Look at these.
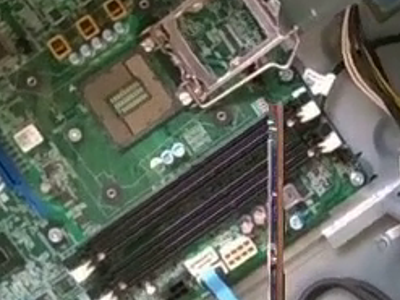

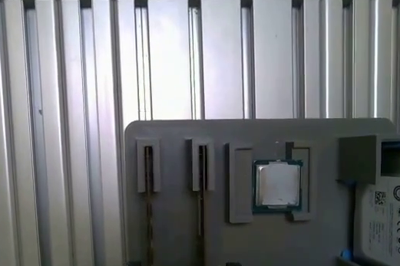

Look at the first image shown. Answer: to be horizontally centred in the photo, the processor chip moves right.
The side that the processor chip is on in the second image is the right.
